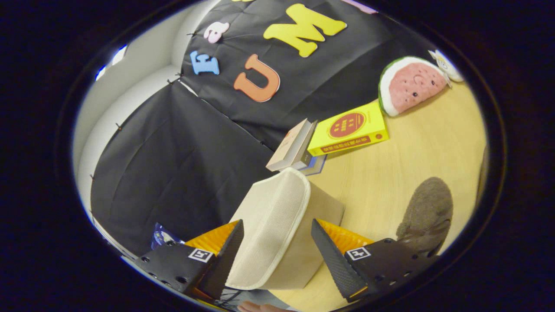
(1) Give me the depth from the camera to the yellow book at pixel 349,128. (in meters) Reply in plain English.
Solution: From where the picture was taken, the yellow book at pixel 349,128 is about 0.395 m away.
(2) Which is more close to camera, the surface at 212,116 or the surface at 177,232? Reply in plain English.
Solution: Comparing the surface at 212,116 and the surface at 177,232, the smaller distance from the camera belongs to the surface at 177,232.
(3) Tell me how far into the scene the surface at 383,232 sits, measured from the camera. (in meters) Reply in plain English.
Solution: Measured from the camera, the surface at 383,232 is 0.153 m away.
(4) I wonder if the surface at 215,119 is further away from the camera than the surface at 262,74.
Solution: Yes
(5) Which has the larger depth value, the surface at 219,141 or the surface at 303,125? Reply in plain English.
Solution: From the camera's viewpoint, the farther of the surface at 219,141 and the surface at 303,125 is the surface at 219,141.
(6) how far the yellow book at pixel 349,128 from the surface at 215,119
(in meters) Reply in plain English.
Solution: Straight-line distance, the yellow book at pixel 349,128 to the surface at 215,119: 1.030 m.
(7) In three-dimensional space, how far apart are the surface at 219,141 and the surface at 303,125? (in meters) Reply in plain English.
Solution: As the crow flies, the surface at 219,141 to the surface at 303,125 is 0.703 m.
